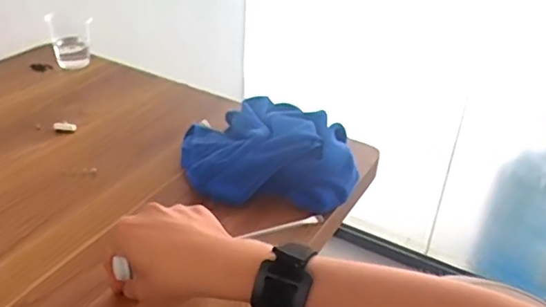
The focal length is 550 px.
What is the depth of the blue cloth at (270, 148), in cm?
63.1
